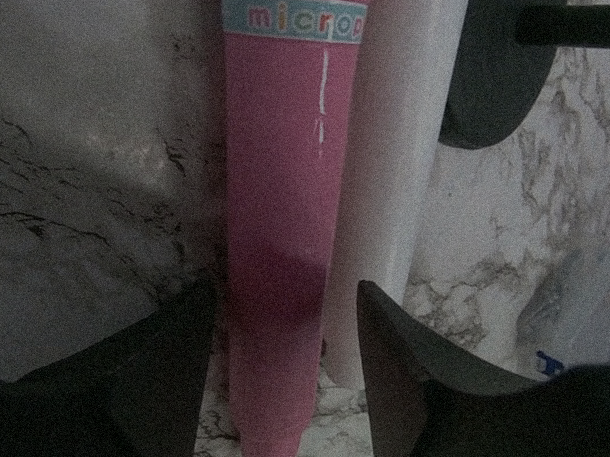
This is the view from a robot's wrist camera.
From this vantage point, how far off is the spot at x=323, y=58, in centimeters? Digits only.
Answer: 10.7
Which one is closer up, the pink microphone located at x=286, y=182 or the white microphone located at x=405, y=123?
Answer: pink microphone
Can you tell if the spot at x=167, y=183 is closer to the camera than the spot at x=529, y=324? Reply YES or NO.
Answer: YES.
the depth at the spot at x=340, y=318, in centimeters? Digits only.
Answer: 17.9
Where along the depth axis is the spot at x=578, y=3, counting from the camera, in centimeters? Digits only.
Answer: 27.8
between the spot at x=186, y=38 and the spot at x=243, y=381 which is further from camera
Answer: spot at x=243, y=381
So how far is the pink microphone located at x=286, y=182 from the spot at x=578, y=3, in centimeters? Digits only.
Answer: 26.9
